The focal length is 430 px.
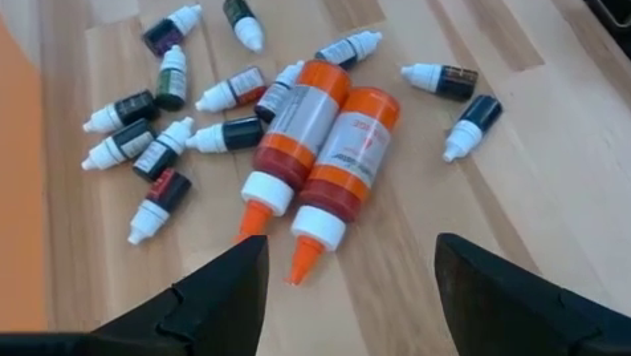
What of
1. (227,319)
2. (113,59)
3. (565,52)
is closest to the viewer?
(227,319)

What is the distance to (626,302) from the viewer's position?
8.96 inches

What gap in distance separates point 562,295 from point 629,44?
303 mm

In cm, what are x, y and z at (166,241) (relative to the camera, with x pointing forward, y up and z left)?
(25.7, -3.8, 9.0)

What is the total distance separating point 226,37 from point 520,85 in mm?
212

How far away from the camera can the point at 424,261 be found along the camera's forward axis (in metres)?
0.24

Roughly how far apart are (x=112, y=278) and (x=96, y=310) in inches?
0.75

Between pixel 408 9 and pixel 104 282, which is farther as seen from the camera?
pixel 408 9

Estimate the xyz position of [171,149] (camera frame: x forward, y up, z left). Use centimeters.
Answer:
(26.6, 1.8, 8.9)

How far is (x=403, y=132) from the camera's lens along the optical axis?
0.28 meters

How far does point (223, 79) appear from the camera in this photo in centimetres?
30.5

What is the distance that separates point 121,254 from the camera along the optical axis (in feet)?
0.84

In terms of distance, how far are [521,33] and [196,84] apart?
23.5 centimetres

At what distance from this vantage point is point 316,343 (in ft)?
0.75

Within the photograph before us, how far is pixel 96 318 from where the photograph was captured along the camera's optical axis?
9.47 inches

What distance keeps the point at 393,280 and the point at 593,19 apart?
0.797ft

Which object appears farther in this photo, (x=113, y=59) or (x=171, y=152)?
(x=113, y=59)

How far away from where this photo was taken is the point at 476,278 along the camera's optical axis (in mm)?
83

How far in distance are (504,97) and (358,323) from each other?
0.576 feet

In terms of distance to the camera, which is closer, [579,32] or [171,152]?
[171,152]

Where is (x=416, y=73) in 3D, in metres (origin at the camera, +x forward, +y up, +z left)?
(0.280, 0.068, -0.066)

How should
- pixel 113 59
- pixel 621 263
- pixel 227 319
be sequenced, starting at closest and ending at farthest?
pixel 227 319 → pixel 621 263 → pixel 113 59

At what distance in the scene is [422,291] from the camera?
236 mm
